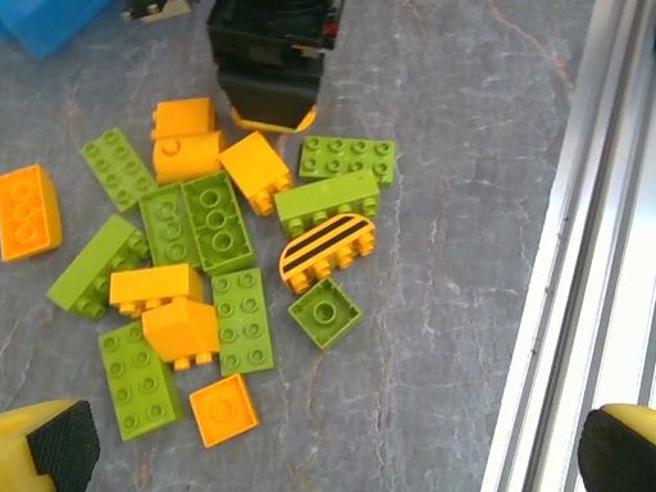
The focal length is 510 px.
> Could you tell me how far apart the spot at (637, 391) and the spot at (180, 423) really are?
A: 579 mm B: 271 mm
B
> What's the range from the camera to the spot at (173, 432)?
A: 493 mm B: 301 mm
B
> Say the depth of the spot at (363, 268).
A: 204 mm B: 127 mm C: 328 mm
C
